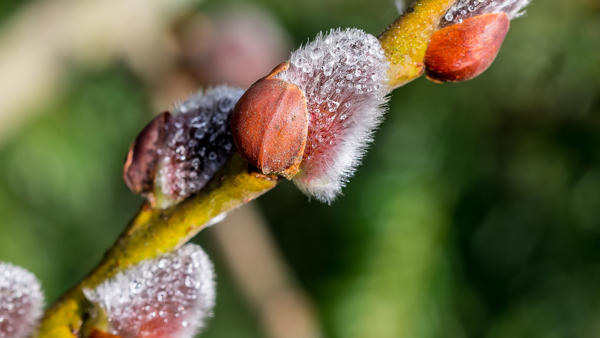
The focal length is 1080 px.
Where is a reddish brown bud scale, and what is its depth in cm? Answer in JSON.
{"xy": [272, 124], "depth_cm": 8.5}
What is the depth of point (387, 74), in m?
0.09
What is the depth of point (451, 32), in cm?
9.1
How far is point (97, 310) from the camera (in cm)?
9.6
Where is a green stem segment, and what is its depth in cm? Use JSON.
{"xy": [223, 183], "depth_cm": 9.2}
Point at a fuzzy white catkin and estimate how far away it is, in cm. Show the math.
Pixel: (337, 105)
Opposite edges: (324, 200), (350, 28)
Apparent size = √((350 − 324)² + (200 − 28)²) = 174 px
Actual size ≈ 1.4 cm
Depth = focal length × actual size ÷ apparent size = 1080 × 1.4 ÷ 174 = 8.7 cm
